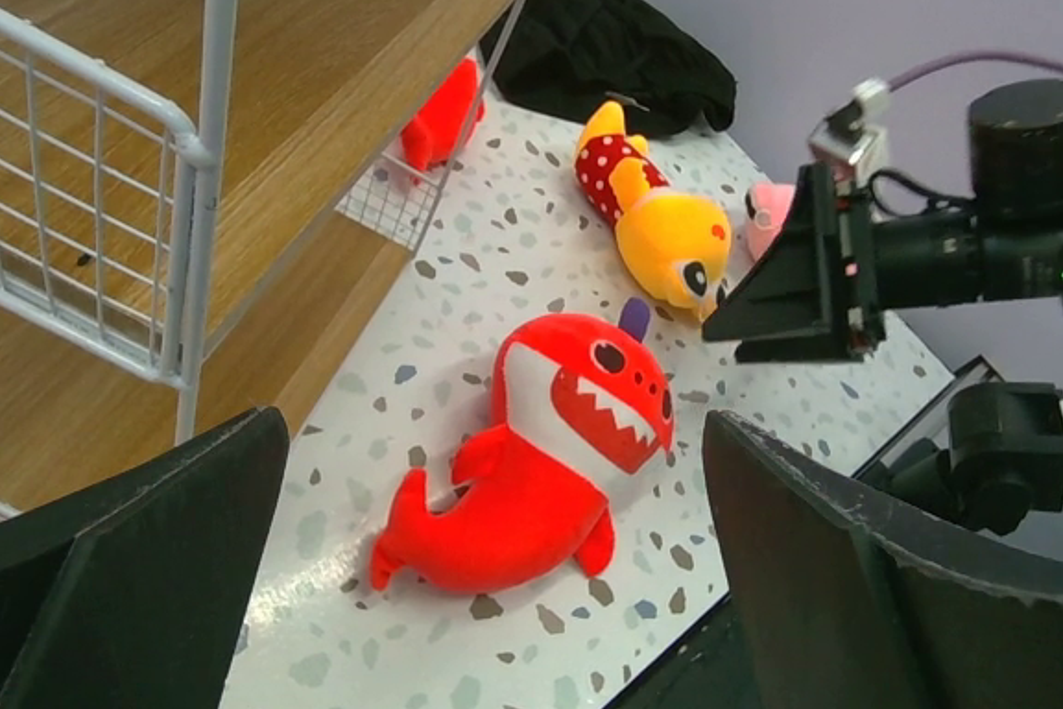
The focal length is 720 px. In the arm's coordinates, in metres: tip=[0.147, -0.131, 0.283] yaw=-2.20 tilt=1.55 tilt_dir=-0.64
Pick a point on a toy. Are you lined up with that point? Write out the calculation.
Toy: at (580, 390)
Going straight down, the gripper lands at: (290, 703)
Gap right in the image ≈ 0.120 m
Gap up in the image ≈ 0.154 m
Image right, in the arm's axes = (cos(yaw), sin(yaw)) = (cos(-2.20), sin(-2.20)) = (-0.589, -0.808)
Image up, in the arm's axes = (-sin(yaw), cos(yaw)) = (0.808, -0.589)
Move = gap right × image right + gap up × image up = 0.120 × (-0.589, -0.808) + 0.154 × (0.808, -0.589) = (0.054, -0.188) m
Goal = tip + move = (0.147, -0.131) + (0.054, -0.188) = (0.201, -0.319) m
Length of the move = √(0.054² + (-0.188)²) = 0.196 m
Lined up (within 0.02 m)? 0.196 ≥ 0.02, so no
